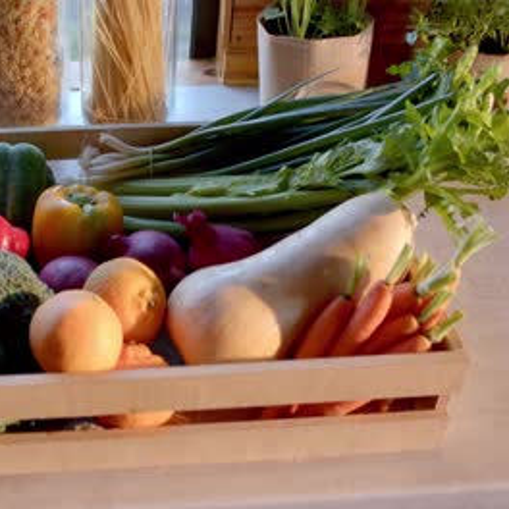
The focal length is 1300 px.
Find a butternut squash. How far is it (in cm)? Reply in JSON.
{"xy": [284, 284], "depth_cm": 96.9}
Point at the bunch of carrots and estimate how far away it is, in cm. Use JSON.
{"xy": [386, 317], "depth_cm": 95.0}
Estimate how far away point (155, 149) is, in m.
1.20
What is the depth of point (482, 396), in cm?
101.5
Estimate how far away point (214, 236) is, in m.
1.06
